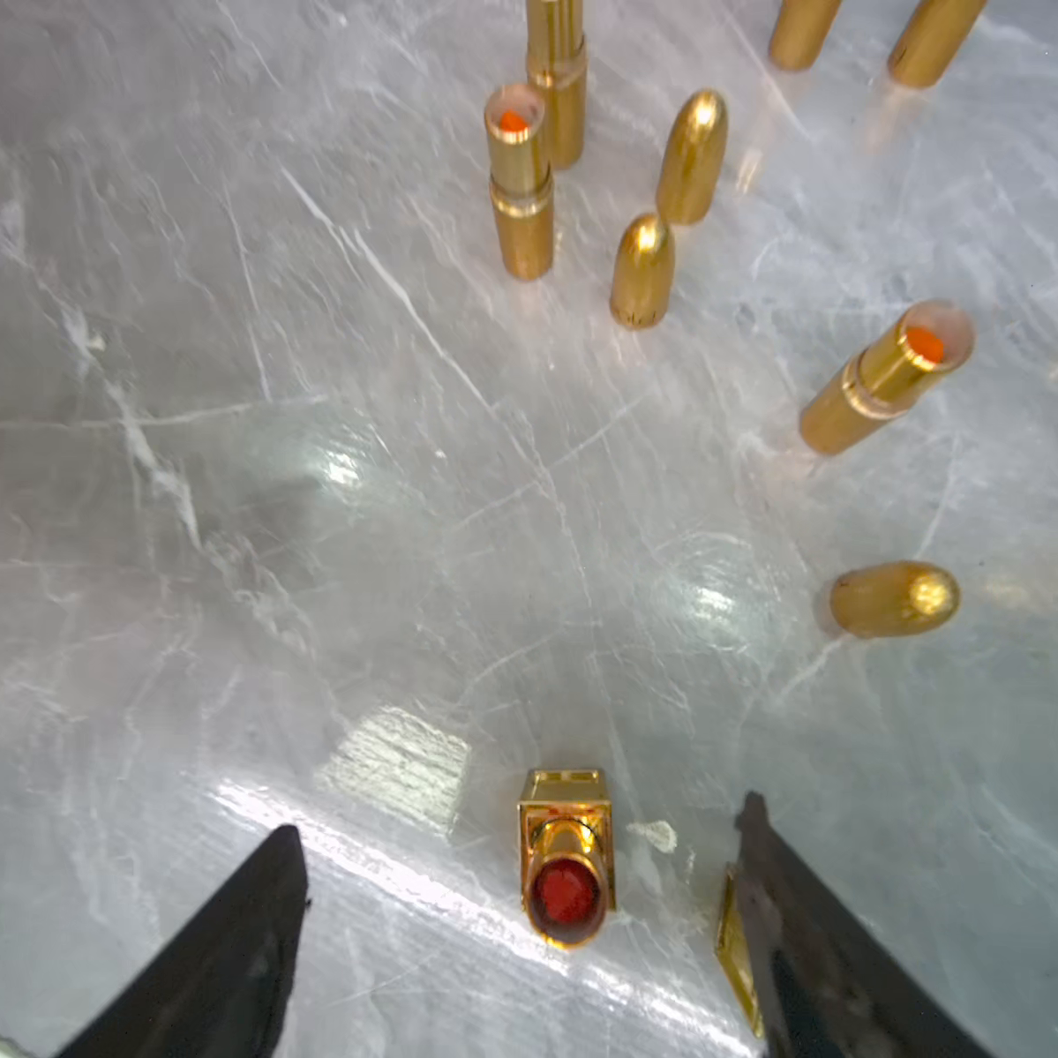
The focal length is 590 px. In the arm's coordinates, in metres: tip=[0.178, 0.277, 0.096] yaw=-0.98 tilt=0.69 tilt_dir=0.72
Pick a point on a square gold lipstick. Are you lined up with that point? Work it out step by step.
Square gold lipstick: at (566, 863)
Where the gripper would land if it went straight down: (554, 766)
Error right in the image ≈ 0.005 m
Error up in the image ≈ -0.008 m
Image right, in the arm's axes = (cos(yaw), sin(yaw)) = (cos(-0.98), sin(-0.98)) = (0.557, -0.830)
Image up, in the arm's axes = (-sin(yaw), cos(yaw)) = (0.830, 0.557)
Move = error right · image right + error up · image up = 0.005 · (0.557, -0.830) + (-0.008) · (0.830, 0.557) = (-0.004, -0.009) m
Goal = tip + move = (0.178, 0.277) + (-0.004, -0.009) = (0.174, 0.268) m
Distance to move = √((-0.004)² + (-0.009)²) = 0.010 m
Lined up (within 0.02 m)? 0.010 < 0.02, so yes
